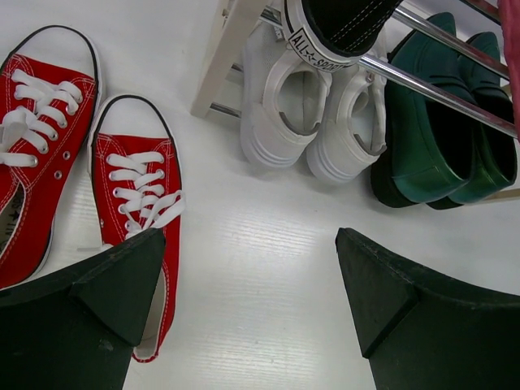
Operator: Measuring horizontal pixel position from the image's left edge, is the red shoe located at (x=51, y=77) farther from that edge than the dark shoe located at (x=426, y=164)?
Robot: no
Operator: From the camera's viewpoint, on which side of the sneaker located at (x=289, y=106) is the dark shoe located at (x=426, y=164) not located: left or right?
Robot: left
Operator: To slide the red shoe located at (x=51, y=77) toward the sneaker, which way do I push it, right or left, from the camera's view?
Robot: right
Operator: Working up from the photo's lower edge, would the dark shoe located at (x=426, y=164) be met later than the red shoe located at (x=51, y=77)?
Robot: no
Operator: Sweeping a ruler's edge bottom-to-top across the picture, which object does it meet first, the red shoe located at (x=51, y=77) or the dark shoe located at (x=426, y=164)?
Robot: the dark shoe
